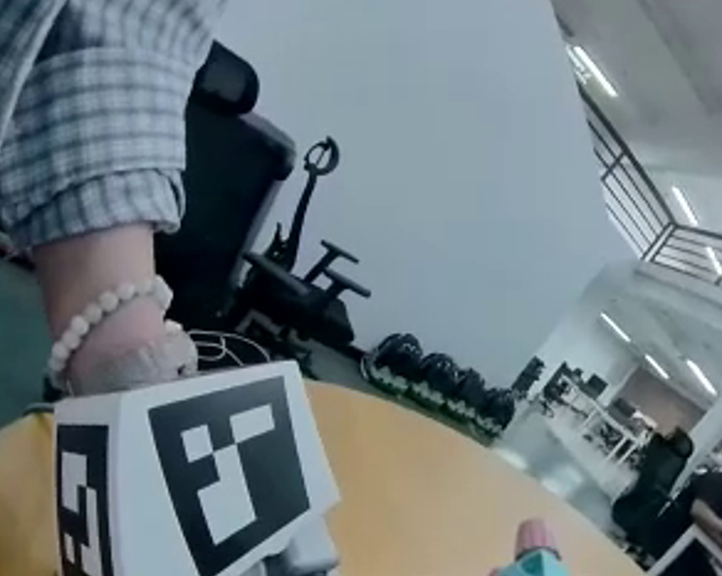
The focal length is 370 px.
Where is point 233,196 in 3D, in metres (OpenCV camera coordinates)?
(-0.550, -0.400, 1.732)

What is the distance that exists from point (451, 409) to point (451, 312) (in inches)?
28.50

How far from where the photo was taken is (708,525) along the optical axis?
107.9 cm

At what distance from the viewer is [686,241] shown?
3.58 m

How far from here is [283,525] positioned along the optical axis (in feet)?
0.36

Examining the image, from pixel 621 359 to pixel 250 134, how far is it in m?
4.41

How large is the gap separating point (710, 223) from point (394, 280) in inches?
157.93

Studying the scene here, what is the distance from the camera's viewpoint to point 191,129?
136.6cm

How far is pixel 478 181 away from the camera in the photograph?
2425 millimetres

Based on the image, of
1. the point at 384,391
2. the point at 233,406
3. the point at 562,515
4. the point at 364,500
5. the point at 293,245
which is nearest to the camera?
the point at 233,406

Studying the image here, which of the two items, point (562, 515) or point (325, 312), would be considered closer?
point (562, 515)

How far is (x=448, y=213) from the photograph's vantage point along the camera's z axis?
2456mm

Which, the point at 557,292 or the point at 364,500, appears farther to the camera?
the point at 557,292

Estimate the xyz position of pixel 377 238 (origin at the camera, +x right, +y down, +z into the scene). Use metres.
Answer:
(0.093, -0.303, 2.408)

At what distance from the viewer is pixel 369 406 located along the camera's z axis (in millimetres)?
574

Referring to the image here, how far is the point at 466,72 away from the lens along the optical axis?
2180 mm

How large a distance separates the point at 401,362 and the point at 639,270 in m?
3.54

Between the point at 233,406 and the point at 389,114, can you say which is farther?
the point at 389,114

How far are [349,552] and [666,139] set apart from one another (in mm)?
4867

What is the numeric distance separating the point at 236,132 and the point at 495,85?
1.56 m

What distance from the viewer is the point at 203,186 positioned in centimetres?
157.1

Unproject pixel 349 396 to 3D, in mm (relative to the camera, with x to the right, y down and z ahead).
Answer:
(-22, 162, 569)

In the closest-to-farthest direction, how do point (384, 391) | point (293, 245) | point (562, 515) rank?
point (562, 515)
point (293, 245)
point (384, 391)
